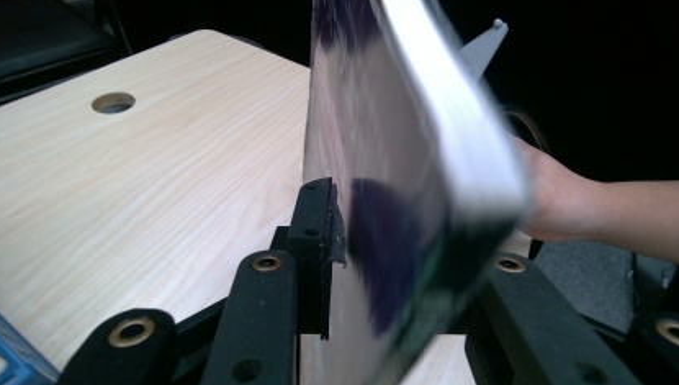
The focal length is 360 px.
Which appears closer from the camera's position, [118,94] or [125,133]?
[125,133]

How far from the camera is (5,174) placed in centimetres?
35.4

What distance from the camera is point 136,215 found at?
0.339 meters

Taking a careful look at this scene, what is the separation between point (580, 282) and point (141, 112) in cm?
126.7

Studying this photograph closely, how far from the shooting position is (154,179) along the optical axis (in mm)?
372

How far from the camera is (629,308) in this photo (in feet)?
3.528

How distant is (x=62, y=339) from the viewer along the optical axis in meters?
0.256

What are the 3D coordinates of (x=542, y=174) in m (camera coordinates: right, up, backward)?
(0.146, 0.013, -0.255)

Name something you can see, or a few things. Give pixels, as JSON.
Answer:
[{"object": "magazine", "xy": [401, 159]}]

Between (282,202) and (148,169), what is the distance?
151mm

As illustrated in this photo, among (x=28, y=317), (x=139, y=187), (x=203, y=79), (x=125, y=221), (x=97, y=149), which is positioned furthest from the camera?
(x=203, y=79)

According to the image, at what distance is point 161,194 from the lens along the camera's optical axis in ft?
1.181

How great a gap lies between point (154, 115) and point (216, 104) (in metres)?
0.078

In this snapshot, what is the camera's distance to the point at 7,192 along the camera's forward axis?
0.339 metres

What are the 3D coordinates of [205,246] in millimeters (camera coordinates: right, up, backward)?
(-123, -49, -325)

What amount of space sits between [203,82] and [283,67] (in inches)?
5.02

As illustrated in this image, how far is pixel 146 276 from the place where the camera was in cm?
29.8

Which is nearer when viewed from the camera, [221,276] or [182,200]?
[221,276]
